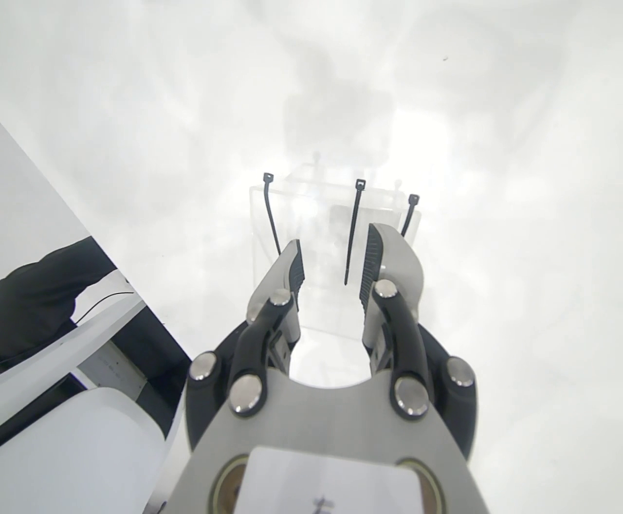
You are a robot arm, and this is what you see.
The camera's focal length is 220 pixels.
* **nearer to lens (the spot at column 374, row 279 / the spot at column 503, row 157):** spot at column 374, row 279
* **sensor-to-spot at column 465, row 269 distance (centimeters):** 16
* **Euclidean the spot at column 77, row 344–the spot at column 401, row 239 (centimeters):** 48
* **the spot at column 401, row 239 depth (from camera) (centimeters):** 10
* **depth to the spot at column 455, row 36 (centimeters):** 11
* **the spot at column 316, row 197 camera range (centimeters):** 16
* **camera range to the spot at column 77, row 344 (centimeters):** 32
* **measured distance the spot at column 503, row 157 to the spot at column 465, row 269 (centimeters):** 8
